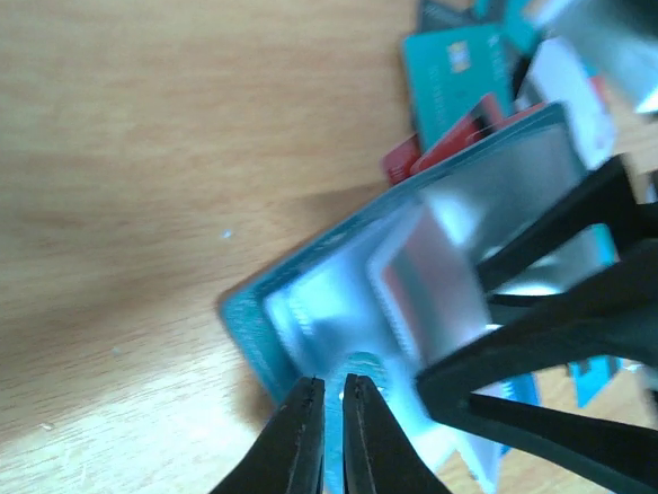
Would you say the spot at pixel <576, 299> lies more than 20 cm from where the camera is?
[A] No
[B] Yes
[A]
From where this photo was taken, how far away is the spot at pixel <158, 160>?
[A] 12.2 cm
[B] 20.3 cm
[A]
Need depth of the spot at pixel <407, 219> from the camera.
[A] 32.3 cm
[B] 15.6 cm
[B]
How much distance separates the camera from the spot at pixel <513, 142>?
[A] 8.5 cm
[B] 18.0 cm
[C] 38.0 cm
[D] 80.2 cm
[B]
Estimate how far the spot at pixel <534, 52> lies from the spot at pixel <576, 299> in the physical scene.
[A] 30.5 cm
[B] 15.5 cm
[B]
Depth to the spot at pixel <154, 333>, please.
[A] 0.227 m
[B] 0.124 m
[B]
